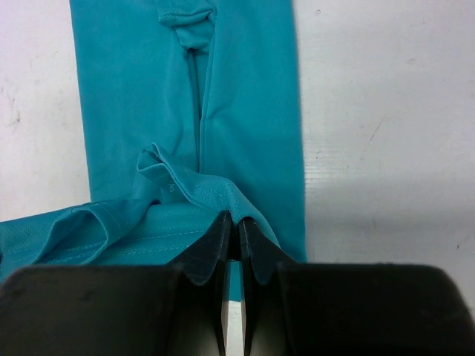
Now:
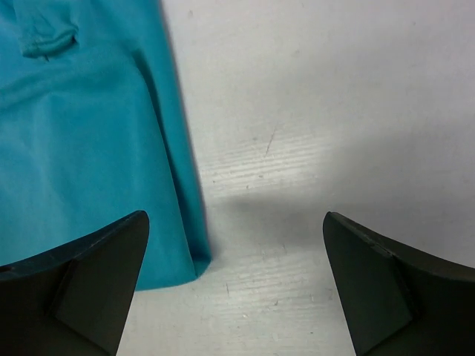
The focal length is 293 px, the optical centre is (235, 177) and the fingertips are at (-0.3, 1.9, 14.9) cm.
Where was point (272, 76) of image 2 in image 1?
[386, 76]
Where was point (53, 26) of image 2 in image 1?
[192, 2]
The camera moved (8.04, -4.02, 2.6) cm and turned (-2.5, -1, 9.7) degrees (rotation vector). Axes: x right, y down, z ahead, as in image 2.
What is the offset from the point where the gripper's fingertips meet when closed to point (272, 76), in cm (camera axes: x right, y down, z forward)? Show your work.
Same point in image 1: (386, 76)
Lens distortion: small
Corrected for the turn = (386, 76) rotated by (2.5, 1, -9.7) degrees = (374, 35)
Parallax in x = 374 - 272 = 102 px
Pixels from centre = 374 - 235 = 139 px
Depth = (focal length × move right - pixels from centre × move ahead) / parallax = (293 × 8.04 - 139 × 2.6) / 102 = (2355.72 - 361.4) / 102 = 1994.32 / 102 = 19.6 cm
Right of the camera = (x - centre x) × depth / focal length = (272 - 235) × 19.6 / 293 = 2.5 cm
Down from the camera = (y - centre y) × depth / focal length = (76 - 177) × 19.6 / 293 = -6.8 cm
From the fingertips = (right, down, depth) - fingertips = (2.5, -6.8, 19.6) - (-0.3, 1.9, 14.9) = (2.8, -8.7, 4.7) cm
Would the fingertips close on that exact spot? no
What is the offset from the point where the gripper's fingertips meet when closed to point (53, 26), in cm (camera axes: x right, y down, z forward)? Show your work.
Same point in image 1: (192, 2)
Lens distortion: small
Corrected for the turn = (192, 2) rotated by (2.5, 1, -9.7) degrees = (165, -5)
Parallax in x = 165 - 53 = 112 px
Pixels from centre = 165 - 235 = -70 px
Depth = (focal length × move right - pixels from centre × move ahead) / parallax = (293 × 8.04 - (-70) × 2.6) / 112 = (2355.72 - (-182)) / 112 = 2537.72 / 112 = 22.7 cm
Right of the camera ≈ -14.4 cm
Down from the camera ≈ -11.9 cm
From the fingertips = (right, down, depth) - fingertips = (-14.4, -11.9, 22.7) - (-0.3, 1.9, 14.9) = (-14.1, -13.8, 7.8) cm
Would the fingertips close on that exact spot? no
